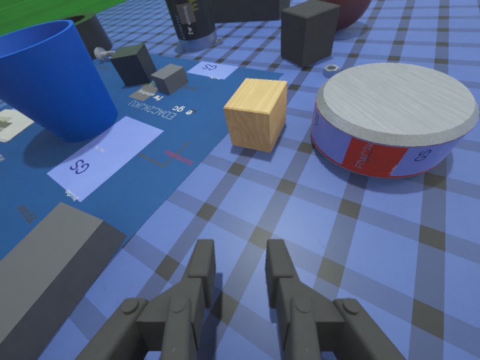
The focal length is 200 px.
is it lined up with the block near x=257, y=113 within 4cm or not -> No
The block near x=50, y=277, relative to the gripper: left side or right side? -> Confirmed: left.
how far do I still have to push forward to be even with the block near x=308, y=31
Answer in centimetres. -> Around 17.5cm forward.
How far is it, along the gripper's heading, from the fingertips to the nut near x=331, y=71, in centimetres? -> Around 15.8cm to go.
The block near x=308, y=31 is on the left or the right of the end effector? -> Right for the block near x=308, y=31.
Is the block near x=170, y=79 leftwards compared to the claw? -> Yes
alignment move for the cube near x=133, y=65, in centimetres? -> About 12.9cm to the left and 9.1cm up.
